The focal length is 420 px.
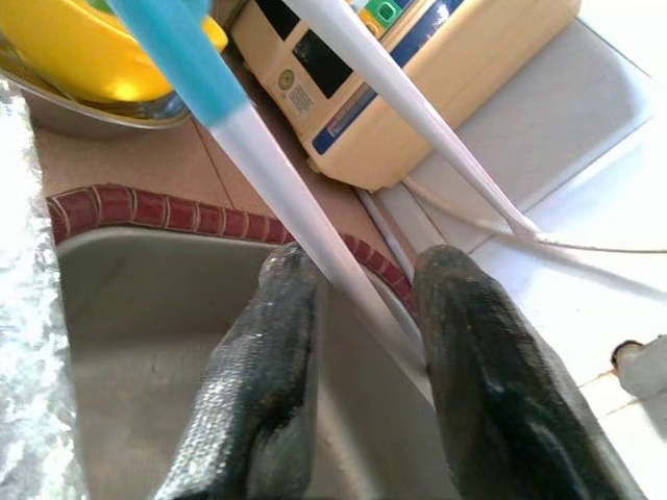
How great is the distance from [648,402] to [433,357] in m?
0.384

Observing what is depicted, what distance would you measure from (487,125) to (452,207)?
96 mm

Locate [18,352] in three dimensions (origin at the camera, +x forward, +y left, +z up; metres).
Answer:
(0.094, 0.071, -0.025)

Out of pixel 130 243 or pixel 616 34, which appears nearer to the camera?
pixel 130 243

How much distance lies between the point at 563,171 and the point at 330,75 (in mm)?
244

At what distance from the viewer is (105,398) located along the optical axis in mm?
298

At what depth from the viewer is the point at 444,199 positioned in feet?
1.527

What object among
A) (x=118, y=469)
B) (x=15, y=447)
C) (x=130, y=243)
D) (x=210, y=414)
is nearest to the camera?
(x=210, y=414)

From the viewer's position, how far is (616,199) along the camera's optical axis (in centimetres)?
37.9

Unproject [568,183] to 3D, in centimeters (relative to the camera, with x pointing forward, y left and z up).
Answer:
(40.1, -23.0, 5.7)

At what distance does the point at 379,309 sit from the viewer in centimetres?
9.0

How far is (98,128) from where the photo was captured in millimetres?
194

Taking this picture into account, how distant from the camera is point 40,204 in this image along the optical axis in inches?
4.86

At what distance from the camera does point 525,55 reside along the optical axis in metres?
0.390

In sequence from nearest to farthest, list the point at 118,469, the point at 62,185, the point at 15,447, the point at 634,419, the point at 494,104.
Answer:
the point at 15,447, the point at 62,185, the point at 118,469, the point at 634,419, the point at 494,104

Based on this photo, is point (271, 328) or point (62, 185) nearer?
point (271, 328)

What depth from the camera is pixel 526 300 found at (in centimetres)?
40.9

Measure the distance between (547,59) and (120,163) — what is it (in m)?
0.419

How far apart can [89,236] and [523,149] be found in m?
0.400

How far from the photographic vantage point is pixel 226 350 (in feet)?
0.210

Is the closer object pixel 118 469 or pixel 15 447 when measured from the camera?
pixel 15 447

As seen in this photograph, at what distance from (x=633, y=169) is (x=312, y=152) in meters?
0.293

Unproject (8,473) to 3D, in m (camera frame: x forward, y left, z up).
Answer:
(0.079, 0.061, -0.044)
